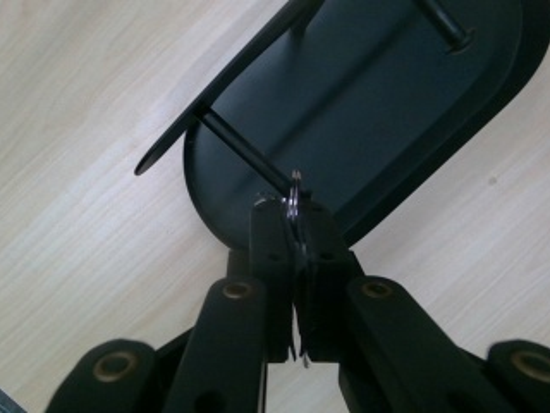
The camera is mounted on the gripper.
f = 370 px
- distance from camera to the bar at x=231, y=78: 26.6 centimetres.
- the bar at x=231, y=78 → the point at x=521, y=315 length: 30.8 centimetres.
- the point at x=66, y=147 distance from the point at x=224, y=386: 27.5 centimetres.
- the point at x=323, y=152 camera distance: 29.1 centimetres.
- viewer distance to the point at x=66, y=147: 27.0 centimetres.
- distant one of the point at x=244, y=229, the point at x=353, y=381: The point at x=244, y=229.
